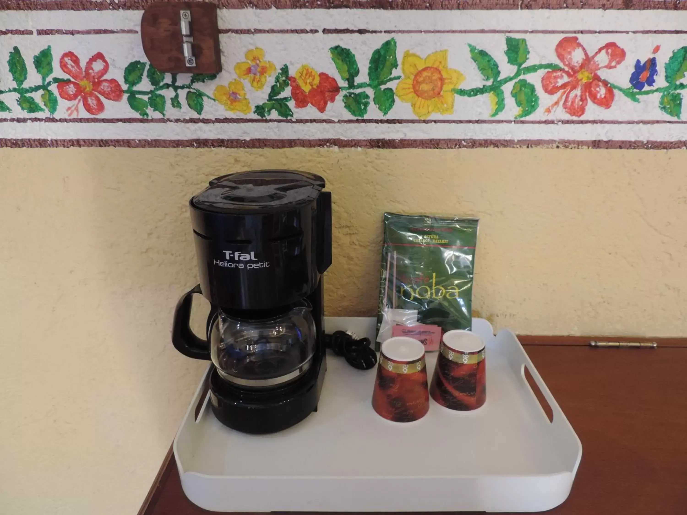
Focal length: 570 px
Planning a pinch grasp: is the green coffee bag narrower than the 7 cm finger gap?
Answer:
no
Set the gripper width for the red patterned cup located at (x=401, y=381): how wide is it (cm)?
Answer:
5.3
Give the true size of the black coffee maker along its longest axis. Give it in cm.
Answer:
25.7
Looking at this picture, how long is the red patterned cup located at (x=401, y=381) (cm)?
Answer:
8.8
